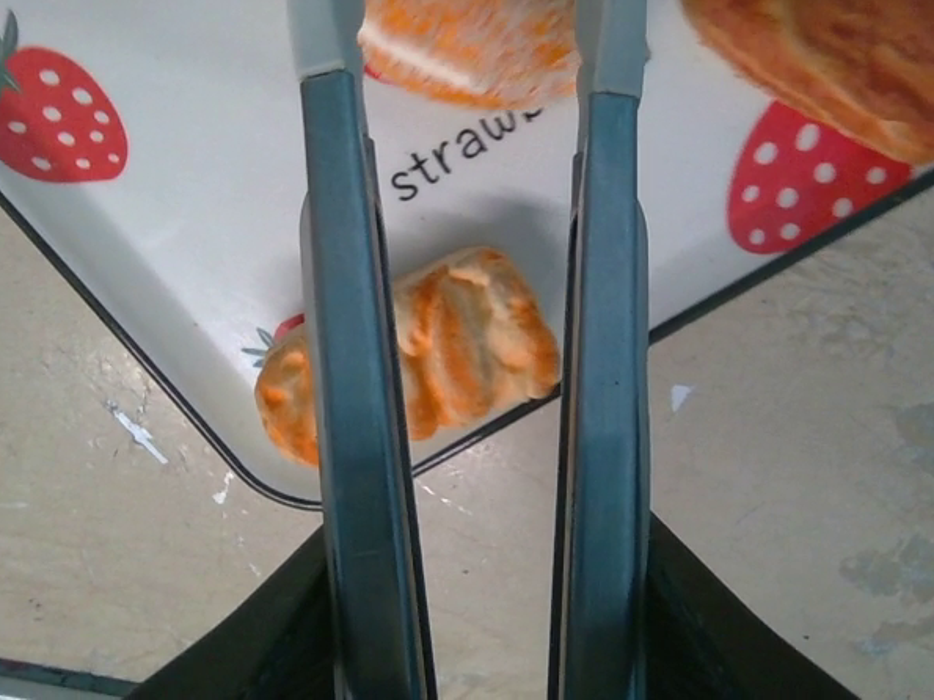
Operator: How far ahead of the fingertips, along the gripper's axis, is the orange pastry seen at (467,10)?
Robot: Approx. 0.150 meters.
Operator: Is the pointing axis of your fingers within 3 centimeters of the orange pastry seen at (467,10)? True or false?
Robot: False.
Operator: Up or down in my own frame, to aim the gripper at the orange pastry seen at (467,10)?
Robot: Up.
